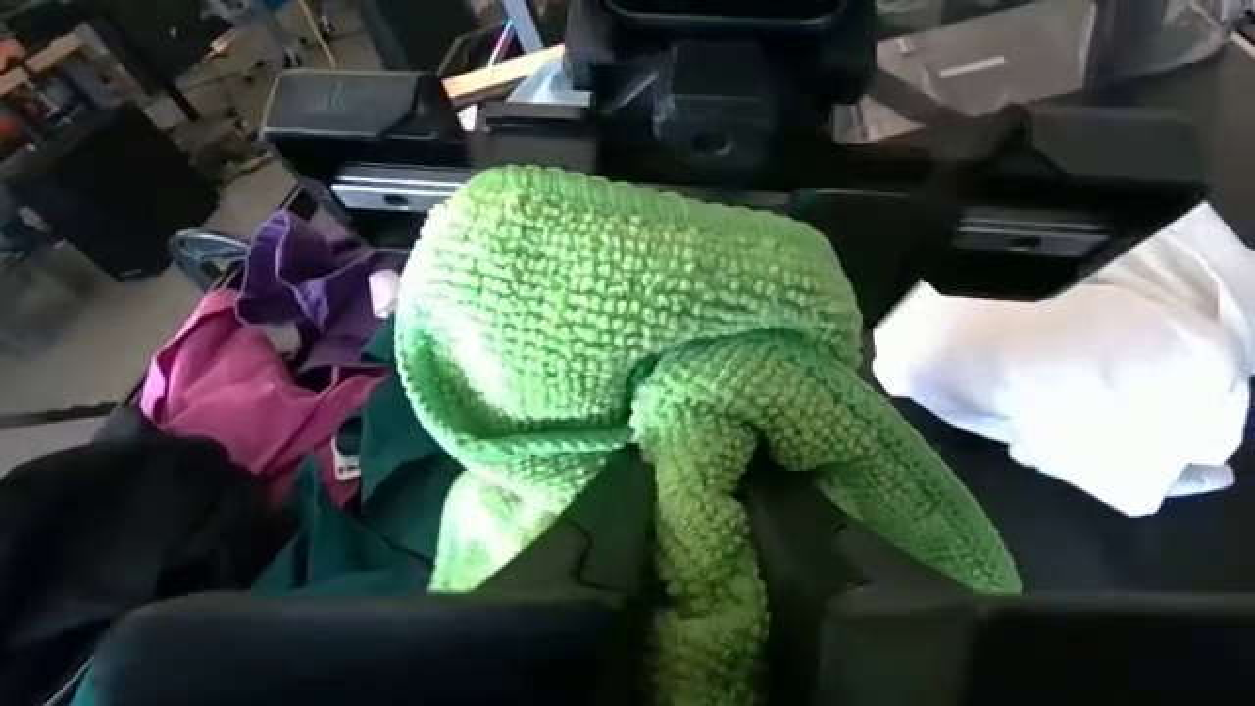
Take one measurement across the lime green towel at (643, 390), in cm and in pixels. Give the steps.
Physical size ≈ 7.3 cm
Edges: (549, 168), (758, 659)
Apparent size = sqrt((758 - 549)^2 + (659 - 168)^2) = 534 px
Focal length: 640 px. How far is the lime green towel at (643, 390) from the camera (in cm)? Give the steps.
Depth = focal length * physical size / apparent size = 640 * 7.3 / 534 = 8.7 cm
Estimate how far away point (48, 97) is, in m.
3.066
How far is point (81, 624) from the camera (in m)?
0.255
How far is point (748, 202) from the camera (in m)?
0.135
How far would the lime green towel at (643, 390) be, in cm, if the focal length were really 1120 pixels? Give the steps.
Depth = focal length * physical size / apparent size = 1120 * 7.3 / 534 = 15.3 cm
